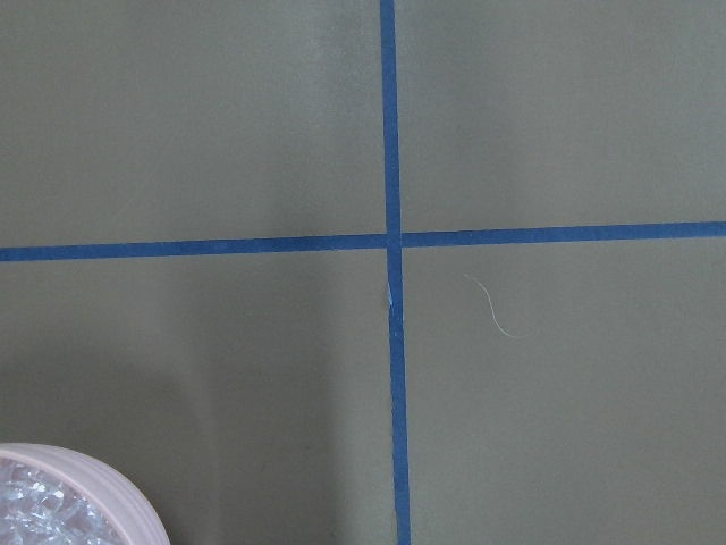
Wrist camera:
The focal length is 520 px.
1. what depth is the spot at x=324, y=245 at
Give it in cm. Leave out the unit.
36.3
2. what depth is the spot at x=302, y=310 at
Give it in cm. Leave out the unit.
36.2
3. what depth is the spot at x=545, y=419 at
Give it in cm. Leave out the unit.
35.1
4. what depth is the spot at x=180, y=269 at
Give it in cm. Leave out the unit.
36.7
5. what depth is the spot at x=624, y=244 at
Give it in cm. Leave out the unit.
35.5
